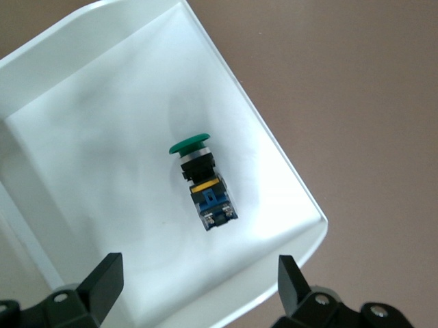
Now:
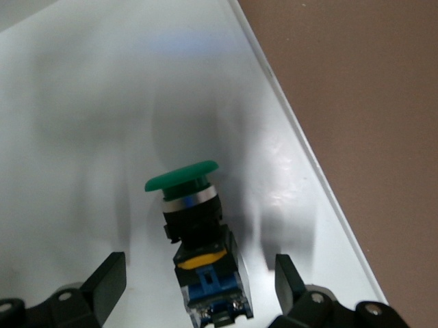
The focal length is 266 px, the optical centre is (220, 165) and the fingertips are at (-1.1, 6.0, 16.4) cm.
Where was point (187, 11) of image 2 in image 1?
[183, 49]
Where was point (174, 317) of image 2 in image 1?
[191, 231]
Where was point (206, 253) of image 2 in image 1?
[207, 181]
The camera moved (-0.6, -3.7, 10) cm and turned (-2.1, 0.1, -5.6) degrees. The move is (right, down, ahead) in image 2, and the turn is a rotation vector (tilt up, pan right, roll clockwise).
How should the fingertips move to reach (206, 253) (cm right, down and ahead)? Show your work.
Match in image 1: (207, 181)
Lens distortion: small
Corrected for the turn = (207, 181) rotated by (2.1, -0.1, 5.6) degrees = (206, 170)
Disparity in y = 170 - 253 = -83 px
Pixels from centre = 170 - 165 = 5 px
Depth = (focal length × move down - pixels from centre × move ahead) / disparity = (266 × (-3.7) - 5 × 10) / (-83) = (-984.2 - 50) / (-83) = -1034.2 / (-83) = 12.5 cm
Right of the camera = (x - centre x) × depth / focal length = (206 - 220) × 12.5 / 266 = -0.7 cm
Down from the camera = (y - centre y) × depth / focal length = (253 - 165) × 12.5 / 266 = 4.1 cm
From the fingertips = (right, down, depth) - fingertips = (-0.7, 4.1, 12.5) - (-1.1, 6.0, 16.4) = (0.4, -1.9, -3.9) cm
Is that point where the fingertips would close? no
